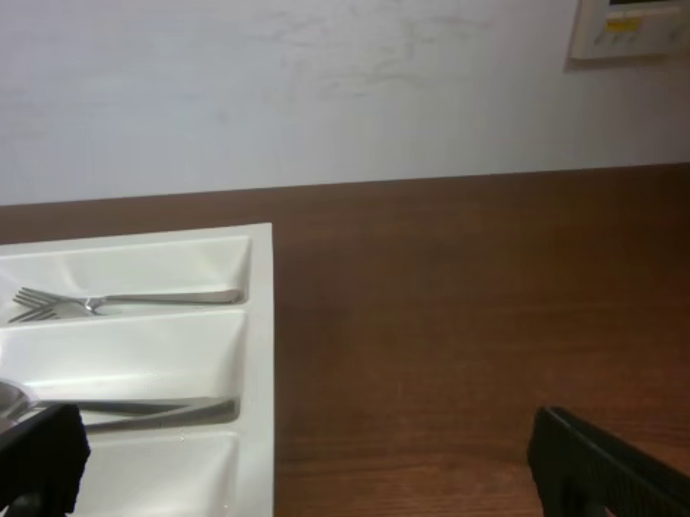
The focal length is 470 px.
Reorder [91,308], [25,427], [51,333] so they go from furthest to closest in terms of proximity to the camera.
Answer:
[91,308] > [51,333] > [25,427]

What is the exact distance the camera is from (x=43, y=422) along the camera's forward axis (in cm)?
7.7

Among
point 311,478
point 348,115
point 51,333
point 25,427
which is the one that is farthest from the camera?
point 348,115

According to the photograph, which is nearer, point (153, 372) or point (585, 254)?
point (153, 372)

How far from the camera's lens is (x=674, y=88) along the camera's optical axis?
61.0 centimetres

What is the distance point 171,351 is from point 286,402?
0.299ft

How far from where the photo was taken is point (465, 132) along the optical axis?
60.8cm

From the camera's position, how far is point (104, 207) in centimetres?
56.9

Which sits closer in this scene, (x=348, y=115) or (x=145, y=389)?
(x=145, y=389)

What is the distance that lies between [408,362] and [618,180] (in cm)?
44.5

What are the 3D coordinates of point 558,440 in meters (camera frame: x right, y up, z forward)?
(0.039, -0.033, 0.088)

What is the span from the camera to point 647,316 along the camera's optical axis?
1.273 ft

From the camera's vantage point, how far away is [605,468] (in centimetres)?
7.5

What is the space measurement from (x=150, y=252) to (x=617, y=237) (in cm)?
45.6

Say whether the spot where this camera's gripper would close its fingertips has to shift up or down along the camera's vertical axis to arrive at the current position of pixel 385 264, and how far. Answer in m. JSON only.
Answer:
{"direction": "up", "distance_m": 0.028}

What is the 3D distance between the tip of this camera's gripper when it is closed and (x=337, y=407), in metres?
0.221

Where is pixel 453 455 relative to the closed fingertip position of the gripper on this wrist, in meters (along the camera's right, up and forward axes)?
(0.071, -0.081, 0.183)

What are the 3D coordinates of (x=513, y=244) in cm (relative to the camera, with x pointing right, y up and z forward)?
(16.8, 1.4, 48.5)

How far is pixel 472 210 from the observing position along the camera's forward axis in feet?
1.802

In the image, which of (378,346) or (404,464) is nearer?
(404,464)

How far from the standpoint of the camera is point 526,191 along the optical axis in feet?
1.949

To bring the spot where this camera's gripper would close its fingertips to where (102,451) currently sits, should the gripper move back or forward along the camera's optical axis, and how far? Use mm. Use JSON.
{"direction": "forward", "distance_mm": 126}

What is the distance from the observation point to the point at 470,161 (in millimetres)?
629

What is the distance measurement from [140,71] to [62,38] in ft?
0.292

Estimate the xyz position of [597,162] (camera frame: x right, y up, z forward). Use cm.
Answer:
(33.5, 12.8, 65.2)

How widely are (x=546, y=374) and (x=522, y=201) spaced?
11.26 inches

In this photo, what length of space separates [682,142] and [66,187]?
81.5 cm
